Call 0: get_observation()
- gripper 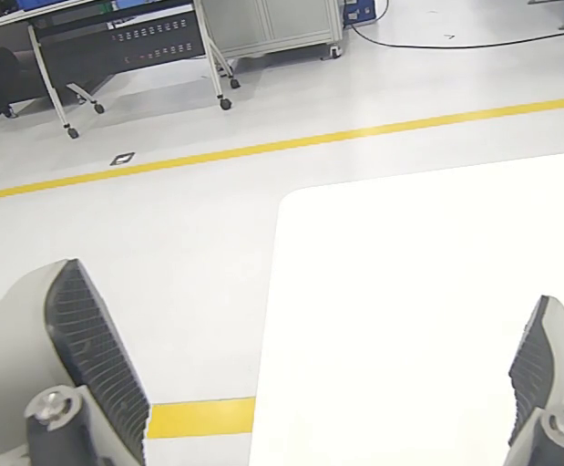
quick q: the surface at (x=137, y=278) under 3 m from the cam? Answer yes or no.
Yes.
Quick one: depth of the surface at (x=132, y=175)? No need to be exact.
Roughly 2.4 m.
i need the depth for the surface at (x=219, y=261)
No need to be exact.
Roughly 1.7 m.
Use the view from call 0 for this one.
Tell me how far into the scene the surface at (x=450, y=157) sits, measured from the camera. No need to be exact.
Roughly 1.9 m.
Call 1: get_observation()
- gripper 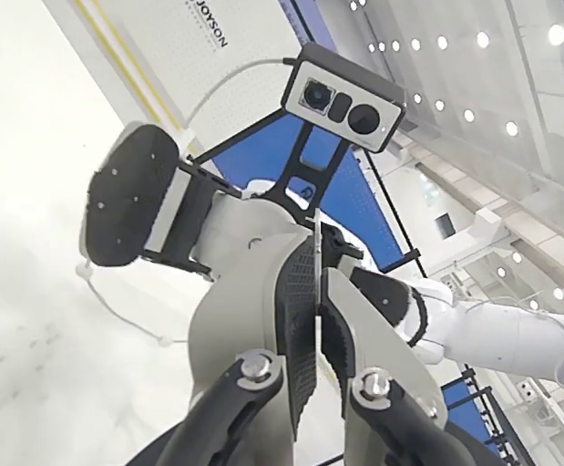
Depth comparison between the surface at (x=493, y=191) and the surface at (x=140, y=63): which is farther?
The surface at (x=493, y=191).
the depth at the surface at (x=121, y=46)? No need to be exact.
Roughly 3.0 m.
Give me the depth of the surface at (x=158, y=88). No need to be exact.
Roughly 3.1 m.
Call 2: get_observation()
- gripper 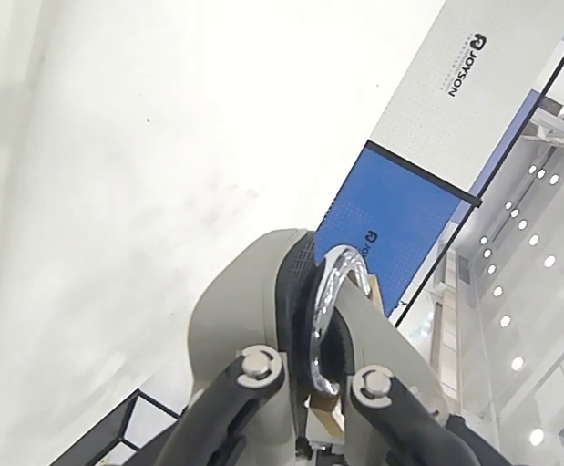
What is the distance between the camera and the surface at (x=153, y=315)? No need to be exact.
Roughly 0.3 m.
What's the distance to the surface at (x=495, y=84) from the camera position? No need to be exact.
Roughly 2.8 m.
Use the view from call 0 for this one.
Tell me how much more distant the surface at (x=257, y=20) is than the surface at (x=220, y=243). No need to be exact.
Roughly 1.4 m.
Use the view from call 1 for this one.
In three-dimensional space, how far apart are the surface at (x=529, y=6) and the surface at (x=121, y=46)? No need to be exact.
Roughly 7.5 m.
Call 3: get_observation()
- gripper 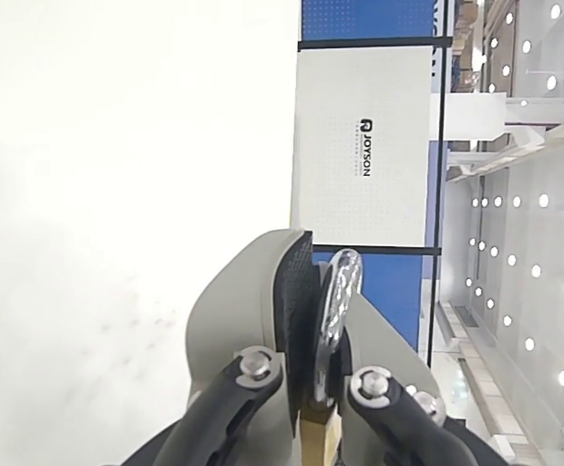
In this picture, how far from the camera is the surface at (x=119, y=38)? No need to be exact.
Roughly 0.3 m.
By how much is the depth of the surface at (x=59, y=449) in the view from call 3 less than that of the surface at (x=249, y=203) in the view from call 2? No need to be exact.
0.1 m.
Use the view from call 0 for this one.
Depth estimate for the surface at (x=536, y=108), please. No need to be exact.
Roughly 2.0 m.
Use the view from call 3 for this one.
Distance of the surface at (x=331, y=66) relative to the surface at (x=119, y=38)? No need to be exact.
Roughly 3.1 m.
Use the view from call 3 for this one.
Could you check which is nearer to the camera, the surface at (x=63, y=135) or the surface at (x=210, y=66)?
The surface at (x=63, y=135).
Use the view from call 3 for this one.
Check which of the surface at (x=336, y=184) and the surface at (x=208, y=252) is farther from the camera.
The surface at (x=336, y=184).
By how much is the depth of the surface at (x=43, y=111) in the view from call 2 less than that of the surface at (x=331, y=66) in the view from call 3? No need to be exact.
3.0 m.
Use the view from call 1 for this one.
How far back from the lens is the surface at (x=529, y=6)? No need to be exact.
Roughly 7.5 m.
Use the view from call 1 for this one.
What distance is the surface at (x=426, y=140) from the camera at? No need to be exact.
Roughly 10.3 m.
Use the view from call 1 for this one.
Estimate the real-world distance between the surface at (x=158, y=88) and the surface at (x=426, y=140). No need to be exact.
Roughly 8.4 m.
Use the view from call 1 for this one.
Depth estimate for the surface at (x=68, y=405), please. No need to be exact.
Roughly 0.3 m.
